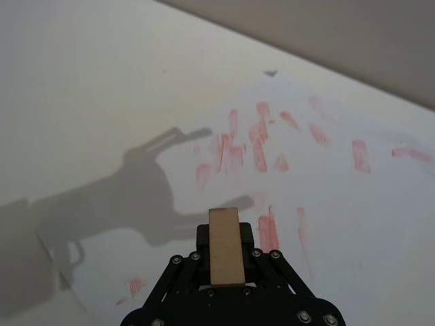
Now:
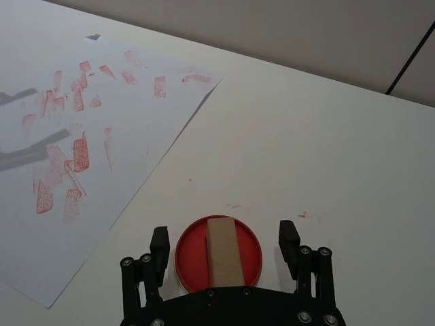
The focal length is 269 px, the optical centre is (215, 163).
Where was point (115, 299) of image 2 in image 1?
out of view
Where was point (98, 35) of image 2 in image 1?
[276, 71]
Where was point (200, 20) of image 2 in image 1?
[418, 72]
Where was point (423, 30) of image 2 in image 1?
out of view
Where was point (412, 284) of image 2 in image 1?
out of view
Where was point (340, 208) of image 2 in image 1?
out of view
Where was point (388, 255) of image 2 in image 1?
out of view
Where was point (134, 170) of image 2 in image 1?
[343, 289]
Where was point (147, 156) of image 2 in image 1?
[358, 268]
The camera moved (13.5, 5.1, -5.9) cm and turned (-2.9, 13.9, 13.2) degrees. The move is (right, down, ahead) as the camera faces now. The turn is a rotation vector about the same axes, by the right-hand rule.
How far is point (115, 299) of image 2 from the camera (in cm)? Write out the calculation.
Match in image 1: out of view, so can't triangulate
Depth by eye ≈ 19.5 cm
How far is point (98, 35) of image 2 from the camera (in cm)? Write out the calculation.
Match in image 1: (276, 71)
Lens distortion: small
Without the rotation = (276, 71) rotated by (2.9, -13.9, -13.2) degrees = (187, 53)
Shift in x = 187 − 98 = 89 px
Pixels from centre = 187 − 215 = -28 px
Depth = (focal length × move right − pixels from centre × move ahead) / shift = (269 × 13.5 − (-28) × (-5.9)) / 89 = (3631.5 − 165.2) / 89 = 3466.3 / 89 = 38.9 cm
